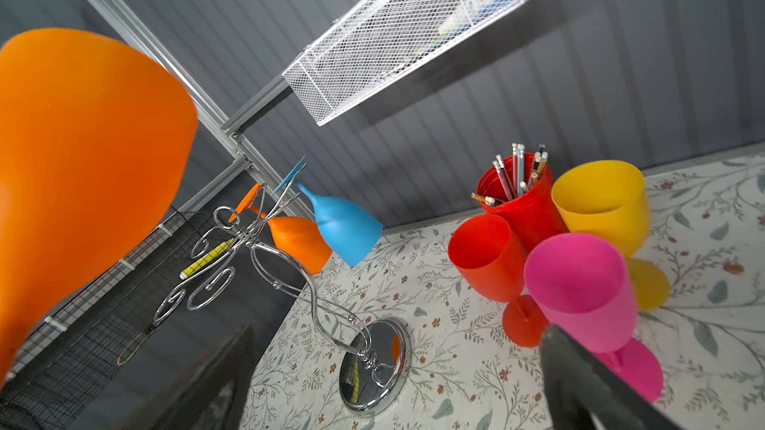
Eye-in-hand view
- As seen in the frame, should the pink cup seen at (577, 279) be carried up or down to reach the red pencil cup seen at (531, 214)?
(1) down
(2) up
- (2) up
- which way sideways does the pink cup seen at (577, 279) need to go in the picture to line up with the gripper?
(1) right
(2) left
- (2) left
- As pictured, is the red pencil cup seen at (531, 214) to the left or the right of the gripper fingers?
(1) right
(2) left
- (1) right
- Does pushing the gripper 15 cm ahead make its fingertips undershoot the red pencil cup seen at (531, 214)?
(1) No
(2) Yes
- (2) Yes
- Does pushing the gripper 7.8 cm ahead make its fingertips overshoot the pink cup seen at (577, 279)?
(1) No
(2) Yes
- (1) No
